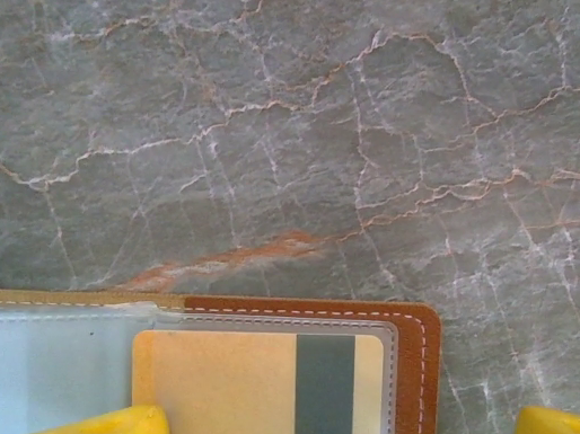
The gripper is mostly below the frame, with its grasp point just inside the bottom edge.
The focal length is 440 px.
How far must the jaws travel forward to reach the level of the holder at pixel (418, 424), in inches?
roughly 0.2 inches
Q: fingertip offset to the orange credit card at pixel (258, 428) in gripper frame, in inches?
left by 0.7 inches, then down by 0.1 inches, then forward by 0.1 inches
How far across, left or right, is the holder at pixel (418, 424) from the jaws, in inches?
right by 0.7 inches
